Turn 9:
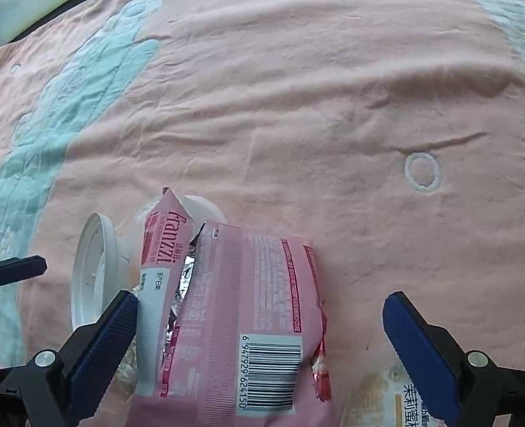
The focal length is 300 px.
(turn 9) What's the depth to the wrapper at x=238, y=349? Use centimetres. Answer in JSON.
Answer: {"result_cm": 10.2}
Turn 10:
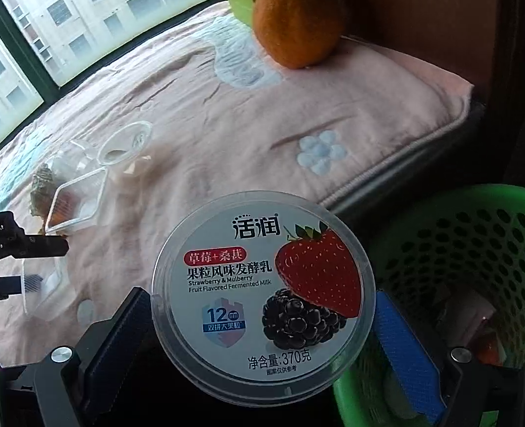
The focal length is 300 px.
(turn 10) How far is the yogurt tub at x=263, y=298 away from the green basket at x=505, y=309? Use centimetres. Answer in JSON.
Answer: {"result_cm": 37.3}
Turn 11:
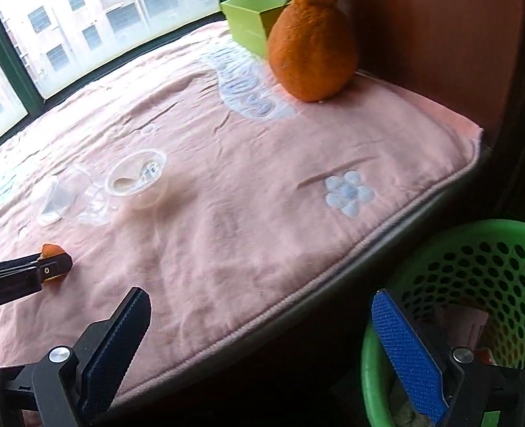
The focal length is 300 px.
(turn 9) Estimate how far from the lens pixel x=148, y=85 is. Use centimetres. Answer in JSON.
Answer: {"result_cm": 25.9}
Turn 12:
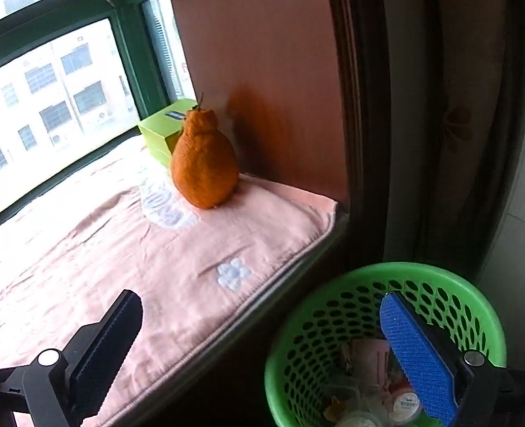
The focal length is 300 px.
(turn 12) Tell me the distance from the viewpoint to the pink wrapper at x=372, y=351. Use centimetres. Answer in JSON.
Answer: {"result_cm": 40.2}
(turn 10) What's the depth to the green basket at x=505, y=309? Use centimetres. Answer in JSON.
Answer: {"result_cm": 28.4}
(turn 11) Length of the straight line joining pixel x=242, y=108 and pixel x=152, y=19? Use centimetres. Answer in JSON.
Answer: {"result_cm": 55.7}
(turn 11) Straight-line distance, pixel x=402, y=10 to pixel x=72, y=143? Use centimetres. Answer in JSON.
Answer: {"result_cm": 51.5}
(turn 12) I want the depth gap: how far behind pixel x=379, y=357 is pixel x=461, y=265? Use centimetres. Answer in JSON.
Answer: {"result_cm": 28.1}
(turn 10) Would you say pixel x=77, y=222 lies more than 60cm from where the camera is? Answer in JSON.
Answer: {"result": false}
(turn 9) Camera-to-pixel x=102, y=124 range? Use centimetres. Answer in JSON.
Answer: {"result_cm": 25.7}
